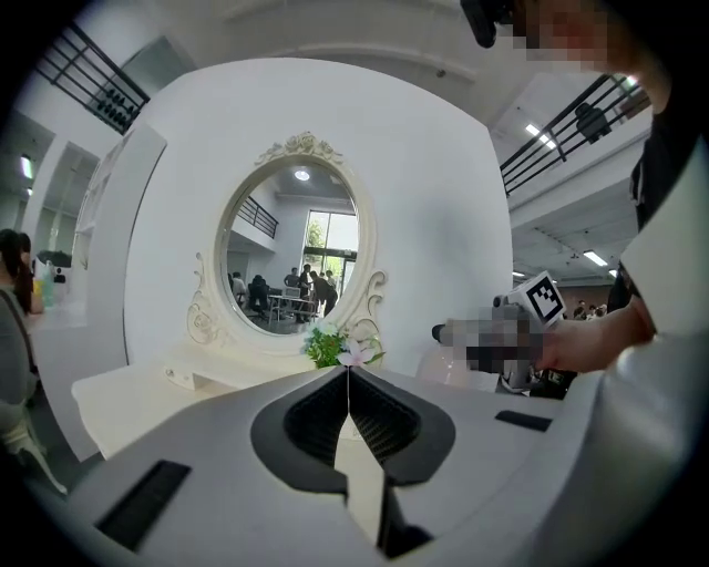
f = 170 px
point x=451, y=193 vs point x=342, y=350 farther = point x=451, y=193
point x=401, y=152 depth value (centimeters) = 50.5
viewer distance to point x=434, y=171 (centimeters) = 50.1
